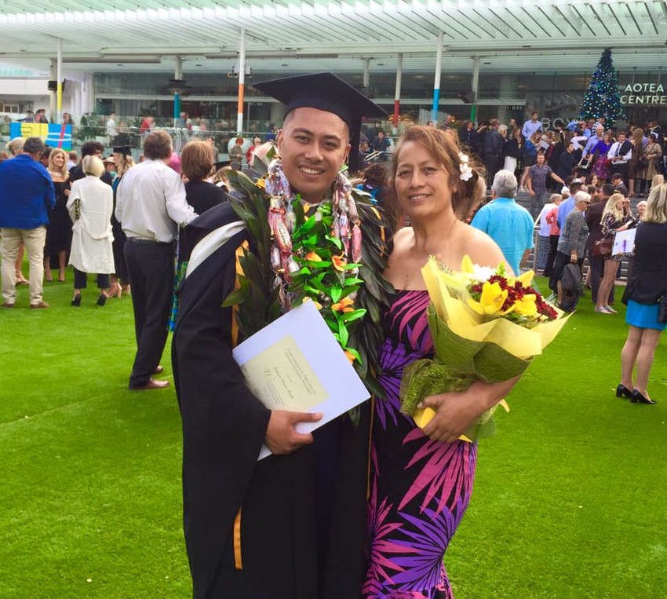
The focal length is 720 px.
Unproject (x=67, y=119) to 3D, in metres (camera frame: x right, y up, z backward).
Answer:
(-8.24, 5.57, -22.39)

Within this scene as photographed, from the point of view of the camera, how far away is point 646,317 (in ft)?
19.6

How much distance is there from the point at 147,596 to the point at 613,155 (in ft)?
49.1

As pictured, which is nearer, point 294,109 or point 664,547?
point 294,109

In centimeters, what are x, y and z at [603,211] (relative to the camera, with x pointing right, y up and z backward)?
(377, 123, -1011)

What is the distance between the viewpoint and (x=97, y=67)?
115 ft

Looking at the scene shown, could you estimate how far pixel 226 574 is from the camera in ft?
6.79

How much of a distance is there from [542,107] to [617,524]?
25.1 metres

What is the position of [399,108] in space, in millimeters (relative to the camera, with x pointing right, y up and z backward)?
(2505, 7203, -27281)

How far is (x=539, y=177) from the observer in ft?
53.3

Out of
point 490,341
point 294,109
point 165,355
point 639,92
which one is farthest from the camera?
point 639,92

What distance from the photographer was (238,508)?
203cm

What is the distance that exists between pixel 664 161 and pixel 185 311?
16112 millimetres

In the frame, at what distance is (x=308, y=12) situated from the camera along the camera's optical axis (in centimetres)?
1944

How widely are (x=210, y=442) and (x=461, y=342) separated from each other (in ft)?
2.50

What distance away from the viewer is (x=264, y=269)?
6.84ft

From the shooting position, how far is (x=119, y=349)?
692 cm

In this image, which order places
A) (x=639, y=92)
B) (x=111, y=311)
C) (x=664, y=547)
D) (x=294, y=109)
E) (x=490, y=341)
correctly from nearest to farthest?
(x=490, y=341), (x=294, y=109), (x=664, y=547), (x=111, y=311), (x=639, y=92)

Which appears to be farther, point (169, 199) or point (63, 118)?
point (63, 118)

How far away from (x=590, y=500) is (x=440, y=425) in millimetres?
2609

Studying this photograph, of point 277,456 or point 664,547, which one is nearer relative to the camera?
point 277,456

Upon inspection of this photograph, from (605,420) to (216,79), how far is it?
31.1 m

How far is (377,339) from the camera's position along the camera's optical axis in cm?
221
